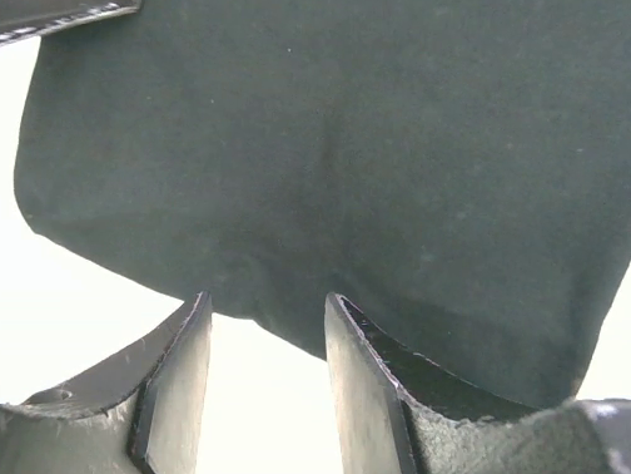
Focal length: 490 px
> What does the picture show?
A robot gripper's two fingers are near a piece of dark fabric lying on a white surface, with part of a dark object at the top left.
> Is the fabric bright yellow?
No, it's dark grey or black.
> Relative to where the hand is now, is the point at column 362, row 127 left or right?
right
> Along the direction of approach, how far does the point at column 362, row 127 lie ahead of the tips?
about 0.07m
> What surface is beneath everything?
It is a plain, bright white surface.
